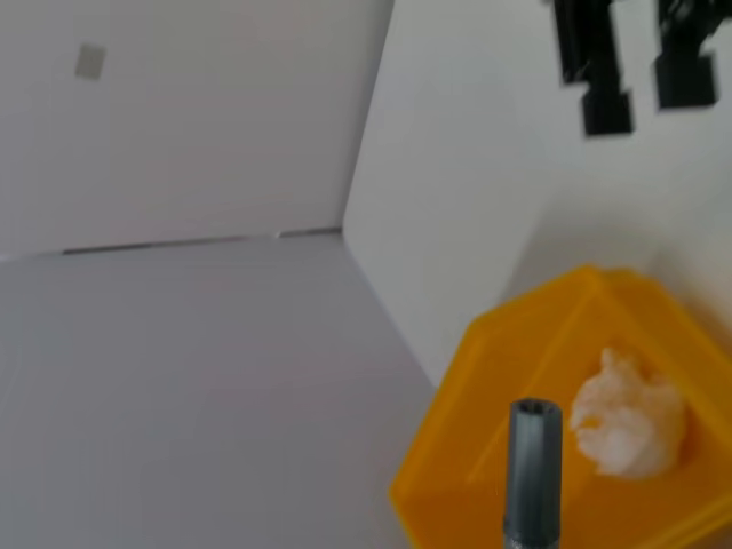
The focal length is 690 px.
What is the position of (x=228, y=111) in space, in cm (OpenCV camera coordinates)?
(-12.3, -15.7, 66.1)

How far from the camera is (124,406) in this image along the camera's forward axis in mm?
568

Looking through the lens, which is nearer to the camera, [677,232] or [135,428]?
[677,232]

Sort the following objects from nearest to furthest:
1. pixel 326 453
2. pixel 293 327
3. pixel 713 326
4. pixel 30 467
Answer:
1. pixel 713 326
2. pixel 30 467
3. pixel 326 453
4. pixel 293 327

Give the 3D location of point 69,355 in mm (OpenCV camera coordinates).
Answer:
(-245, 66, 596)

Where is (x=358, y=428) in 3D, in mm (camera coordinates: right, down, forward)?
(1, 131, 602)

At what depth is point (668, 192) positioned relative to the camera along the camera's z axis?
398 mm

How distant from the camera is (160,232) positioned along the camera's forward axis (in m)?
0.716

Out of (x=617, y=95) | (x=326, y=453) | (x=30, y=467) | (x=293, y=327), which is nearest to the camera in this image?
(x=617, y=95)

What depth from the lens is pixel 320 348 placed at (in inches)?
26.14

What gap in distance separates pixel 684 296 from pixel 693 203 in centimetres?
5.3

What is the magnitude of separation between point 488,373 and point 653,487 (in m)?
0.122

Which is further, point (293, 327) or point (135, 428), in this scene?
point (293, 327)

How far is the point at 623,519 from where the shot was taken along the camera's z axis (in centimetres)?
44.9

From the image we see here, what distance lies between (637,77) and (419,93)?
0.791 feet

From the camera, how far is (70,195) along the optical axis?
0.650m

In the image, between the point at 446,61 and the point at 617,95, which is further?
the point at 446,61

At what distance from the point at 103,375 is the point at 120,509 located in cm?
12.7

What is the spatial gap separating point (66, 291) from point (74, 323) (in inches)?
1.72

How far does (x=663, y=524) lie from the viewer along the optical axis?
12.01 inches

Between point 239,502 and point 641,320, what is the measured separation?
0.323 m

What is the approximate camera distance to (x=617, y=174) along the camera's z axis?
0.429m

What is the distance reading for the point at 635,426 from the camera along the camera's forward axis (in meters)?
0.382
